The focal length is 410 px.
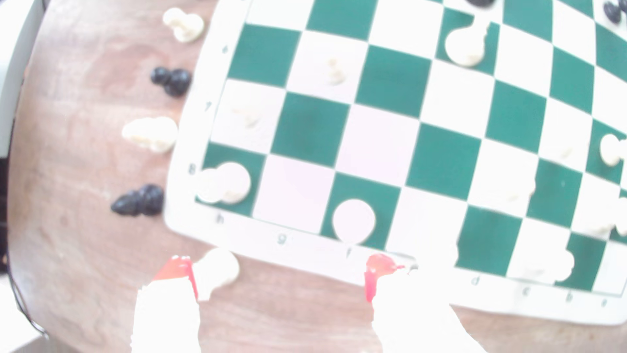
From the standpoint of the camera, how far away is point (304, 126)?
23.6cm

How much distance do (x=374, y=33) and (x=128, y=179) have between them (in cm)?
19.2

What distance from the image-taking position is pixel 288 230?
9.45 inches

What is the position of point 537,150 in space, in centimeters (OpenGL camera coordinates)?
(12.5, 2.1, -21.2)

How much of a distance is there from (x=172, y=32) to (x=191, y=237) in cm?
14.5

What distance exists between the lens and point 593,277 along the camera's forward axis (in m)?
0.21

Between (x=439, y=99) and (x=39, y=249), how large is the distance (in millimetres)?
346

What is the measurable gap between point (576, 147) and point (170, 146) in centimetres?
26.3

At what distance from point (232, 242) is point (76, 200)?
142 millimetres

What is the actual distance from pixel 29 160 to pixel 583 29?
0.45 meters

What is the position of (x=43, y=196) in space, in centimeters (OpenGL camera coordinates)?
(-24.7, -1.0, -26.1)

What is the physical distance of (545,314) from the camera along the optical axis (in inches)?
8.75

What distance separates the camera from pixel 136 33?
0.25 meters

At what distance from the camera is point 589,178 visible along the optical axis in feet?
0.68

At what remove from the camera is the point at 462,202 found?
0.745 feet

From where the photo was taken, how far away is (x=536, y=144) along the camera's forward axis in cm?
21.2

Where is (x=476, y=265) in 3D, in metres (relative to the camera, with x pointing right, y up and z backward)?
(0.089, -0.049, -0.226)

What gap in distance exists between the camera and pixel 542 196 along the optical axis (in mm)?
216
